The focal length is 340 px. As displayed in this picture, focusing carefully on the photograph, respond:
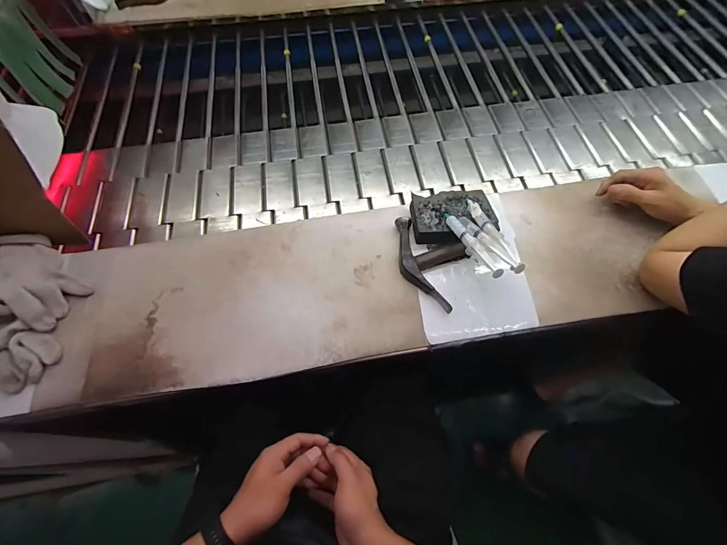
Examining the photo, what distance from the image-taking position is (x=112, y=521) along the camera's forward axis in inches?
45.60

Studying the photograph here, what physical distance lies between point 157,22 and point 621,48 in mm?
1268

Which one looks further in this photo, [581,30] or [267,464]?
[581,30]

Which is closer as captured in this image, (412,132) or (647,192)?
(647,192)

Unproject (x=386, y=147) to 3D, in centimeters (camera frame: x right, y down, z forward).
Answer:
(5.1, -27.4, 74.3)

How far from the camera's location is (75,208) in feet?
2.192

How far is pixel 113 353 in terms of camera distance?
1.587 feet

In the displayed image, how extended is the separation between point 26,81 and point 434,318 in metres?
0.877

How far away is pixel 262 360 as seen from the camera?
476 millimetres

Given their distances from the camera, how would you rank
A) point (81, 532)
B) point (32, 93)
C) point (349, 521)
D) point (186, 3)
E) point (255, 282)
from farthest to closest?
point (81, 532), point (186, 3), point (32, 93), point (255, 282), point (349, 521)

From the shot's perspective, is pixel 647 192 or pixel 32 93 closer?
pixel 647 192

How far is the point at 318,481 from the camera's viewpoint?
0.481 meters

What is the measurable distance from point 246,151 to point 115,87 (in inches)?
18.01

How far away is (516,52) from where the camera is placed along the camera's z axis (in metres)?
0.955

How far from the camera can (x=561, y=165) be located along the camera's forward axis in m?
0.732

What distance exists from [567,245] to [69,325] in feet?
2.612

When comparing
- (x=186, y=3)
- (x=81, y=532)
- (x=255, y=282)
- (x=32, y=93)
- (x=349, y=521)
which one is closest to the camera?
(x=349, y=521)

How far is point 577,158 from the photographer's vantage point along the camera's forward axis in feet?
2.423

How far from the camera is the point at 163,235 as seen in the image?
0.641m

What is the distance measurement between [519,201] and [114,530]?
161.0 cm

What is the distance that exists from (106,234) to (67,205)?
120 mm

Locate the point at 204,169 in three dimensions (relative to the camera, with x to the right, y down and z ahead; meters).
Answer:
(-0.337, -0.219, 0.718)

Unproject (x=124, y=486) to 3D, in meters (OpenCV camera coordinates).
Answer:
(-0.835, 0.745, 1.181)
